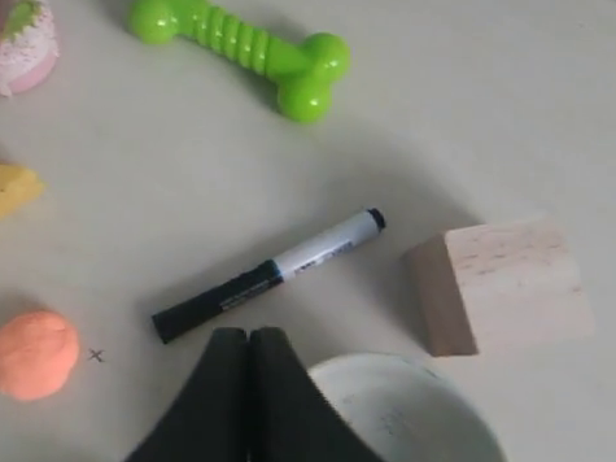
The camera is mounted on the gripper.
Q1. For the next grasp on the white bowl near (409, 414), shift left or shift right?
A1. Right

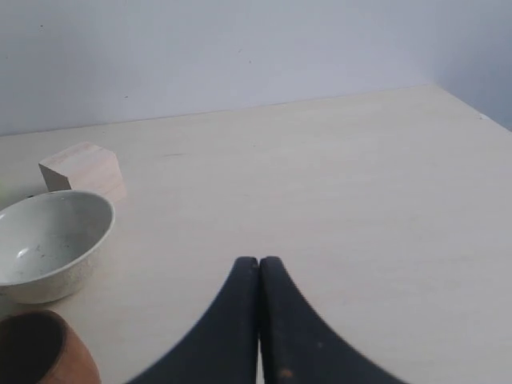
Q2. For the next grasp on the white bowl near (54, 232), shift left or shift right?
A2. Left

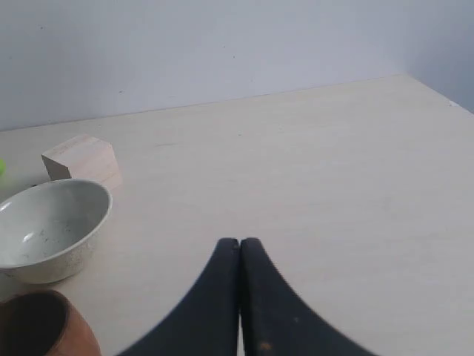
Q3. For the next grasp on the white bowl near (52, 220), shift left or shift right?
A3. Left

